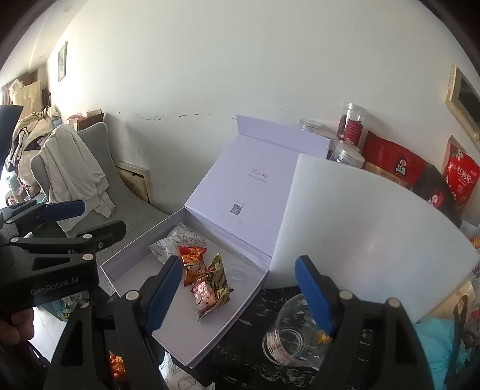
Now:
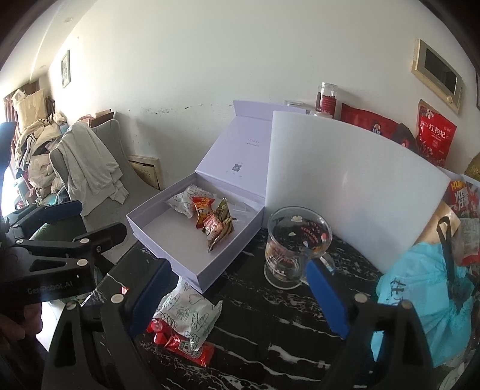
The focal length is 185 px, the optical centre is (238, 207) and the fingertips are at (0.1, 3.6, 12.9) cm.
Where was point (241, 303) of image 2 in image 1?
[235, 380]
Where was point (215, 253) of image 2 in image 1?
[206, 326]
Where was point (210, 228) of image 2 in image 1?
[201, 297]
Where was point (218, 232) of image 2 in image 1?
[210, 304]
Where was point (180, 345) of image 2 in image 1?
out of view
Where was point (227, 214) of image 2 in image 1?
[221, 278]
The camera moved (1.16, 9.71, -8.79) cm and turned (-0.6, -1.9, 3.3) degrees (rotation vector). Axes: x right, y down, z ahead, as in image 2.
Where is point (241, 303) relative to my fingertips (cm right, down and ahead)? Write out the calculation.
Match in image 1: (235, 380)
Lens distortion: too large to triangulate
Estimated depth ~ 27.4 cm
Right of the camera ~ 0.4 cm
Down from the camera ~ 15.6 cm
Offset = (right, down, depth) - fingertips = (0.4, 15.6, 27.4) - (0.1, 3.6, 12.9) = (0.3, 12.0, 14.5) cm
If I closed now, would that point be between the fingertips? no
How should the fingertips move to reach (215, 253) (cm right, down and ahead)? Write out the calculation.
Match in image 1: (206, 326)
Lens distortion: too large to triangulate
Estimated depth ~ 34.8 cm
Right of the camera ~ -4.5 cm
Down from the camera ~ 8.8 cm
Offset = (right, down, depth) - fingertips = (-4.5, 8.8, 34.8) - (0.1, 3.6, 12.9) = (-4.6, 5.2, 21.9) cm
If I closed now, would that point be between the fingertips? no
